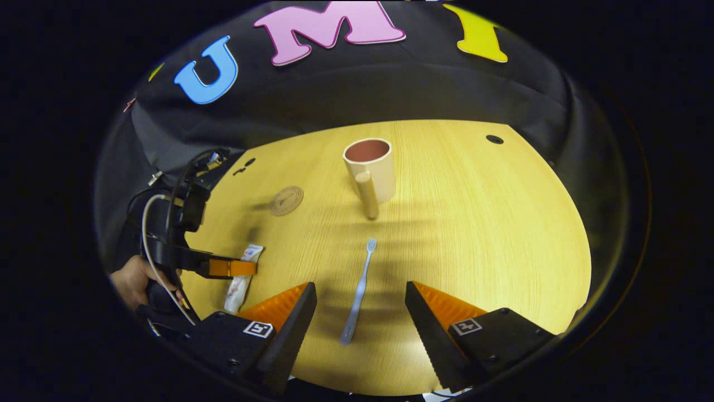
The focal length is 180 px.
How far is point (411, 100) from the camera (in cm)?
42.5
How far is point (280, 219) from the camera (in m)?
0.355
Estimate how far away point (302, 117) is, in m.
0.532
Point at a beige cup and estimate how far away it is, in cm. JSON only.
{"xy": [368, 157], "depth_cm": 31.3}
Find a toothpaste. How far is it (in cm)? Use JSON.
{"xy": [241, 281], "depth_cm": 23.6}
